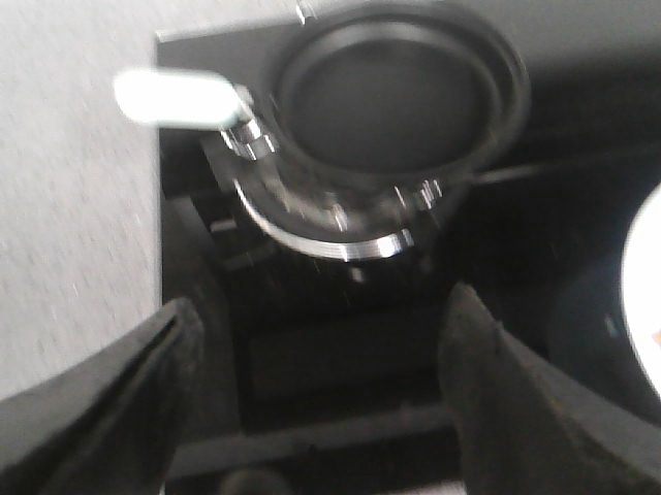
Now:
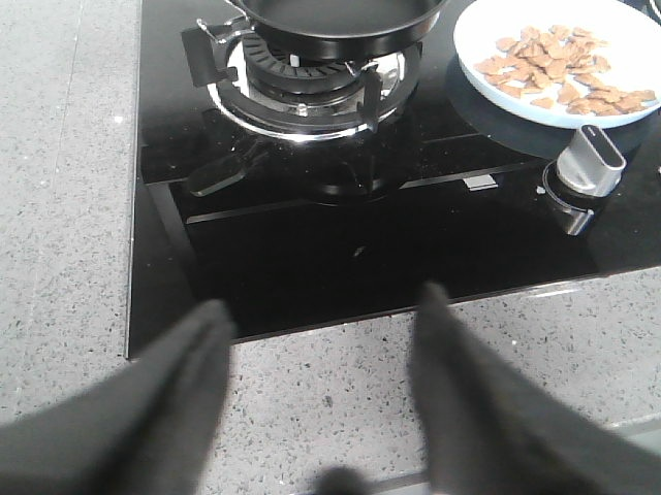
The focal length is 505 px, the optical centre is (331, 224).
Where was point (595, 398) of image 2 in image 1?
out of view
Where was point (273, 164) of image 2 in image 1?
[310, 287]
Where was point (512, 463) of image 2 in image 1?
on the gripper
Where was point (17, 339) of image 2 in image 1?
out of view
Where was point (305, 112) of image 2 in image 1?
[345, 222]
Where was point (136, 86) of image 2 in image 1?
[156, 172]
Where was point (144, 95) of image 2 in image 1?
[165, 187]
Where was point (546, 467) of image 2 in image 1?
on the gripper
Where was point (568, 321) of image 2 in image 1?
out of view
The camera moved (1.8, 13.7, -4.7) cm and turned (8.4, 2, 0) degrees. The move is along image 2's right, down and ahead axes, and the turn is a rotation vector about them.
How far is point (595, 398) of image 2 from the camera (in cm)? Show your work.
Match in image 1: out of view, so can't triangulate
Depth ~ 27.6 cm
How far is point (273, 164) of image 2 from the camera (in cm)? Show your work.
Match in image 1: (310, 287)
Lens distortion: small
Corrected for the turn = (310, 287) rotated by (-8.4, -2, 0) degrees = (291, 364)
Shift in y = 364 - 164 = 200 px
Pixels from centre = 364 - 224 = 140 px
Depth = (focal length * move down - pixels from centre * move ahead) / shift = (505 * 13.7 - 140 * (-4.7)) / 200 = (6918.5 - (-658)) / 200 = 7576.5 / 200 = 37.9 cm
